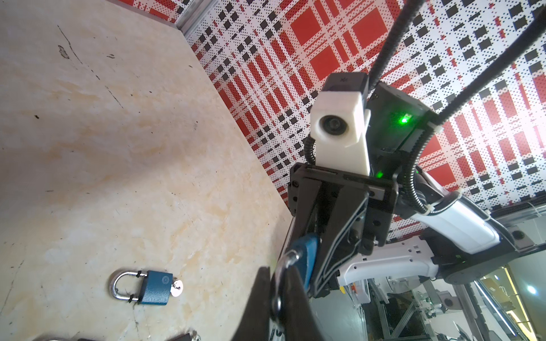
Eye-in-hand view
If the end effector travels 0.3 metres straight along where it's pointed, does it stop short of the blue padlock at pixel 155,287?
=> No.
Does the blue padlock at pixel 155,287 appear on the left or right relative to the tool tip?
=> left
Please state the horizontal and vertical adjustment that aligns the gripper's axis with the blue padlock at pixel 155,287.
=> Left: 0.162 metres; down: 0.163 metres.
